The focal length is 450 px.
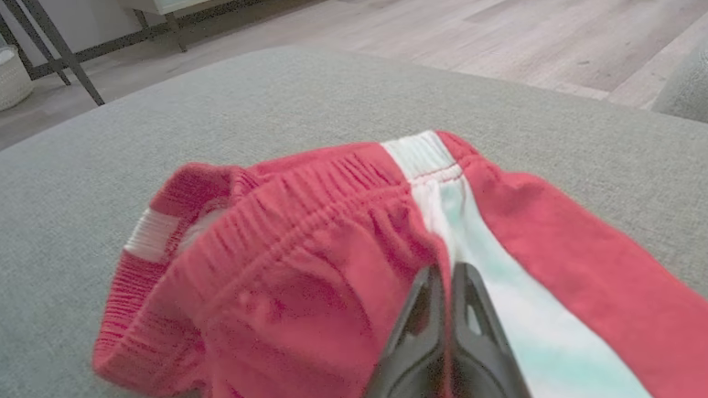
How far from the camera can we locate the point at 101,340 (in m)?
0.161

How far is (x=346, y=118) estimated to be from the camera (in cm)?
31.4

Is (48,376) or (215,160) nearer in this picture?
(48,376)

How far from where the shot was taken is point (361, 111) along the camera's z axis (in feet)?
1.054

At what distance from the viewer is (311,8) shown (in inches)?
83.04

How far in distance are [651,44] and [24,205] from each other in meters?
1.479

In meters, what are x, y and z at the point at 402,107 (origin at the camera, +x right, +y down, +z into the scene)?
(0.034, -0.063, 0.317)

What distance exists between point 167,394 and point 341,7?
2.076m

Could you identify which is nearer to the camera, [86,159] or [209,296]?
[209,296]

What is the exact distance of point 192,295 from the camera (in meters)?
0.127

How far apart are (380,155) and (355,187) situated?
16 mm

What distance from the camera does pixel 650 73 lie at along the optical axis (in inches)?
42.54

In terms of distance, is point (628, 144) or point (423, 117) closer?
point (628, 144)

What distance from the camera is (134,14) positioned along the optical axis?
2044mm

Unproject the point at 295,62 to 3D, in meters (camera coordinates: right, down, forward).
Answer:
(-0.053, -0.129, 0.462)

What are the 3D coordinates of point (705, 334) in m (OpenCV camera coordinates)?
(0.098, 0.037, 0.107)

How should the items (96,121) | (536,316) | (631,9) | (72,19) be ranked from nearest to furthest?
(536,316) → (96,121) → (631,9) → (72,19)

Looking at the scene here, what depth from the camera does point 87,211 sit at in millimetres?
283

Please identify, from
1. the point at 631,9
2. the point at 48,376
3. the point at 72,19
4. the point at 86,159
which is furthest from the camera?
the point at 72,19

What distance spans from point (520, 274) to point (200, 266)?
0.286 ft

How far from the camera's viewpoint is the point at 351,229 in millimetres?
125

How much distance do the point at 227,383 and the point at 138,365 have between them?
0.116 feet

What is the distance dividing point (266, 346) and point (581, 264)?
0.091 metres
